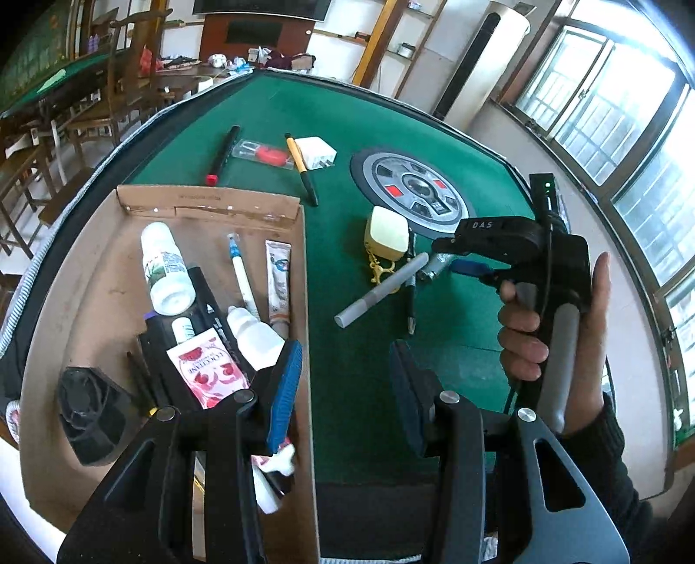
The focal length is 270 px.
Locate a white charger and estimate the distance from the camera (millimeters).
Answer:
(319, 152), 335 millimeters

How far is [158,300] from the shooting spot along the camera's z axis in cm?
15.3

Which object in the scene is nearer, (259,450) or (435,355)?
(259,450)

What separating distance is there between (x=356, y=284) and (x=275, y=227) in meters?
0.098

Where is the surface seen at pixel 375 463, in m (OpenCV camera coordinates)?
(0.024, 0.138, 0.173)

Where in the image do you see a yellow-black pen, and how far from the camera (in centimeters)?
(301, 167), 31.3 centimeters

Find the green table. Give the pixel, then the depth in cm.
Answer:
(348, 113), 50.7 cm

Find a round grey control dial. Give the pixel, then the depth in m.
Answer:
[413,189], 0.393 m

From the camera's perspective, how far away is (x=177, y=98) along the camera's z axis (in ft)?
3.618

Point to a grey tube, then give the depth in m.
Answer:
[382, 290], 0.250 m

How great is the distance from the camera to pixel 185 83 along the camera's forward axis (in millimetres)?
1105

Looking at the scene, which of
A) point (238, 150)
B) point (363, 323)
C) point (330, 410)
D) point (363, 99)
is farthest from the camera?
point (363, 99)

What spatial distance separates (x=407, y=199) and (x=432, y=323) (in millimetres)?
195

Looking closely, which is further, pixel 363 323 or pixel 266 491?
pixel 363 323

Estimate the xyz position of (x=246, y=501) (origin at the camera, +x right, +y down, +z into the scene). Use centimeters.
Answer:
(-2.1, 4.7, 4.1)

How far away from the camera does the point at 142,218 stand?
214mm

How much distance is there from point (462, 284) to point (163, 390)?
1.062 feet

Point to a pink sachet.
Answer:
[207, 367]

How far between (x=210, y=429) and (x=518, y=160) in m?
2.022

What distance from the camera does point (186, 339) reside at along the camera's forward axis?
15.7 cm

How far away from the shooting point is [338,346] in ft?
0.719

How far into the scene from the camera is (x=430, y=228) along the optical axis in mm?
351

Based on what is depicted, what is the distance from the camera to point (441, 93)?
1.774 metres
